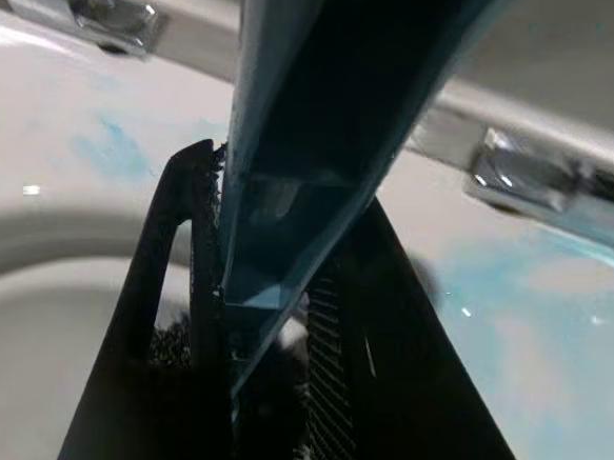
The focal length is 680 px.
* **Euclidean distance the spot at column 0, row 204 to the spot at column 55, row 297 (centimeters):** 5
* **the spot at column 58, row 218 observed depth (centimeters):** 24
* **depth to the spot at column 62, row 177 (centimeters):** 23
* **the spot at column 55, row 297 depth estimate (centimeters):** 25
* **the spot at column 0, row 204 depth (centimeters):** 23
